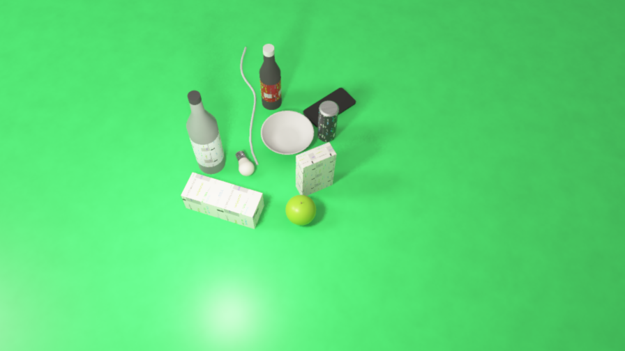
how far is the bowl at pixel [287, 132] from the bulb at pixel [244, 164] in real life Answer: 18 cm
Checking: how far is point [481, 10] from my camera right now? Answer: 178 cm
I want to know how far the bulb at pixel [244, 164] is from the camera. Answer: 140 cm
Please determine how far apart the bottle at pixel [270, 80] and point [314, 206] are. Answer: 38 cm
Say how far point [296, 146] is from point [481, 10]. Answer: 85 cm
